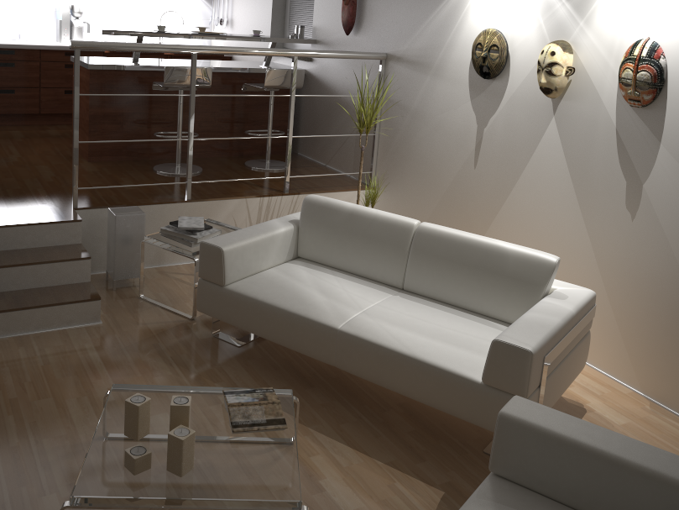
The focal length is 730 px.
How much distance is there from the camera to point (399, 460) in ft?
10.5

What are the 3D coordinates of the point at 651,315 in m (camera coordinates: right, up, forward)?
(1.55, -0.29, 3.81)

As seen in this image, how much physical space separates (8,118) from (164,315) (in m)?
3.82

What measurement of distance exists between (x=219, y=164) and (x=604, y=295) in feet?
10.9

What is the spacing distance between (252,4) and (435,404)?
17.5ft

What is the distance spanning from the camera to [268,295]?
370 centimetres

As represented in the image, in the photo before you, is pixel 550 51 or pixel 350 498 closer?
pixel 350 498

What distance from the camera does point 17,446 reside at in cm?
303

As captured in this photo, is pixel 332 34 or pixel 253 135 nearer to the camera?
pixel 332 34

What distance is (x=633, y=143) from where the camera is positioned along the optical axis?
12.3ft

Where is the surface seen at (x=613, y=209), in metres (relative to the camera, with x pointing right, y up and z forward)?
(1.42, 0.24, 3.91)

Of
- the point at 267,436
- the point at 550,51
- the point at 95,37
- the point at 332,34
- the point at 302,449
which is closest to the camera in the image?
the point at 267,436

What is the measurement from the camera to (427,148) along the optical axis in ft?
16.9

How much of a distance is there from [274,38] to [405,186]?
71.5 inches

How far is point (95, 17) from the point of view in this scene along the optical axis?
7.57m

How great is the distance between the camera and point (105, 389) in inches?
137

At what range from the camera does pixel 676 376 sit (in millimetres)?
3748

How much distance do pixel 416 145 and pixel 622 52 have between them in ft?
5.88

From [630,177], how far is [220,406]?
2323 mm

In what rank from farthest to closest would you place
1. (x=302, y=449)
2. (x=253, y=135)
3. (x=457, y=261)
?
(x=253, y=135) → (x=457, y=261) → (x=302, y=449)

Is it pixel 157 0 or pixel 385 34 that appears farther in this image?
pixel 157 0

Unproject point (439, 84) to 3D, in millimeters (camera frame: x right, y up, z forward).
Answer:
(686, 1161, 4953)

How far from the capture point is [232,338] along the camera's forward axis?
4095 mm
